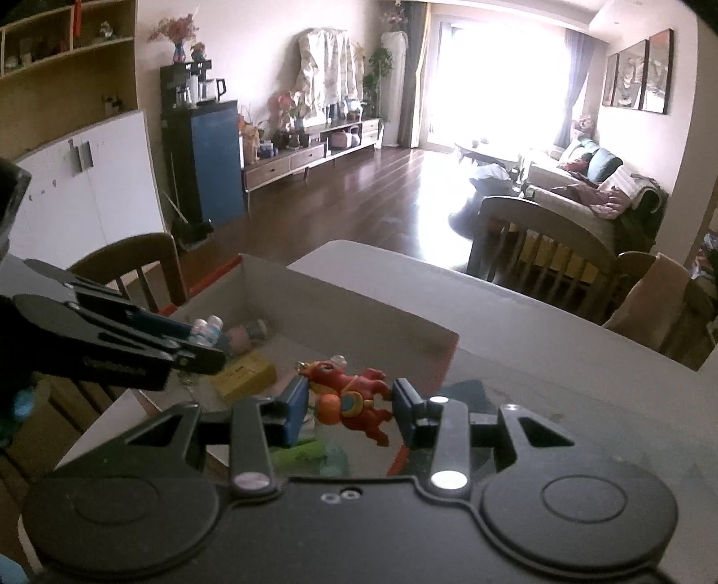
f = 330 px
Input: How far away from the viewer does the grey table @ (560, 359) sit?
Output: about 1.4 feet
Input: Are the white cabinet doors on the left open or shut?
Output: The white cabinet doors are shut.
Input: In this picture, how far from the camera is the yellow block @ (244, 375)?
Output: about 1.2 feet
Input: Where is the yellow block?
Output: The yellow block is inside the white box with red edges.
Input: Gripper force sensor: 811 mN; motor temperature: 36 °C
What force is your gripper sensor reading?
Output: 811 mN
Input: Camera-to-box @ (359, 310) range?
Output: about 1.2 feet
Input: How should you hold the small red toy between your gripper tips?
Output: Gently but firmly, without squashing it.
